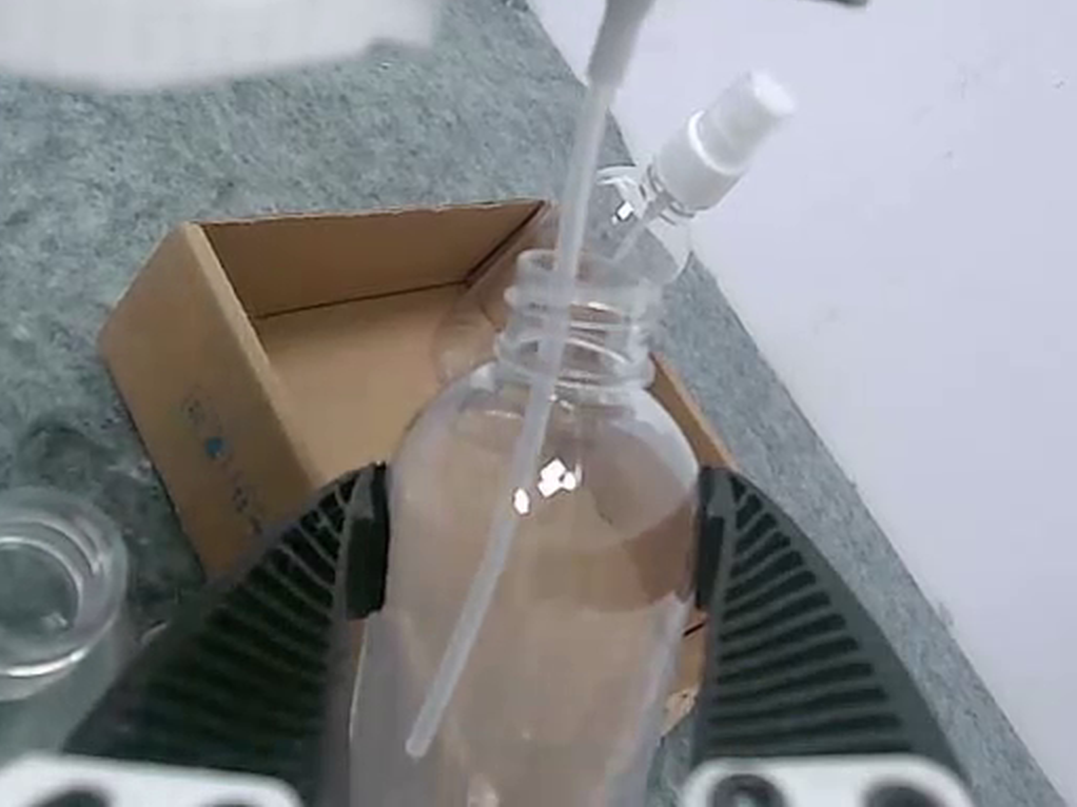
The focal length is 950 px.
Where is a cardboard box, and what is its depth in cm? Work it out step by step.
Position in the image: (287, 310)
Endpoints: (143, 439), (486, 204)
Apparent size = √((486 − 143)² + (439 − 204)²) = 416 px
Real size ≈ 12.1 cm
Depth = focal length × real size / apparent size = 950 × 12.1 / 416 = 27.6 cm
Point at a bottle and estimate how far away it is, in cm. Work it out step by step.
Position in the image: (553, 713)
Endpoints: (391, 518), (691, 566)
Apparent size = √((691 − 391)² + (566 − 518)²) = 304 px
Real size ≈ 4.1 cm
Depth = focal length × real size / apparent size = 950 × 4.1 / 304 = 12.8 cm
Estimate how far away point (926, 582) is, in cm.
43.0
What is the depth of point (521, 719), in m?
0.123
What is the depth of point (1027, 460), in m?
0.401
